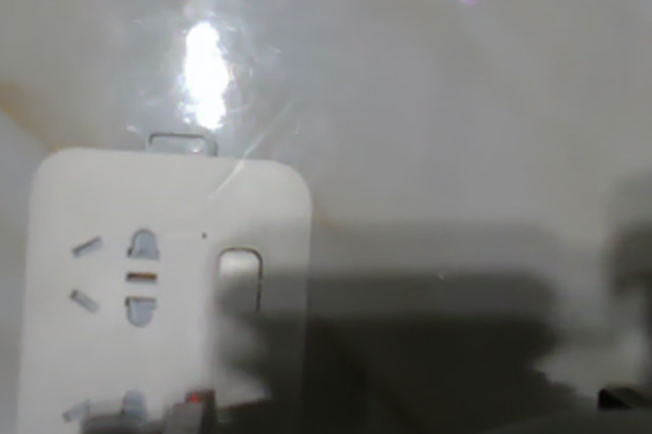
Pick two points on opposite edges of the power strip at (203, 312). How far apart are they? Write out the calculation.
True size ≈ 7.2 cm
Opposite edges: (25, 302), (302, 319)
Size in pixels = √((302 − 25)² + (319 − 302)²) = 278 px
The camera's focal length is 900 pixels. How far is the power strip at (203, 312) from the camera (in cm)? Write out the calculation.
Depth = focal length × true size / size in pixels = 900 × 7.2 / 278 = 23.3 cm
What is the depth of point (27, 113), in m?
0.260
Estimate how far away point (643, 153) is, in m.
0.266
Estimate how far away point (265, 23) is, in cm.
26.1
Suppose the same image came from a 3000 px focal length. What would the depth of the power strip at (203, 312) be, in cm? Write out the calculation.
Depth = focal length × true size / size in pixels = 3000 × 7.2 / 278 = 77.7 cm
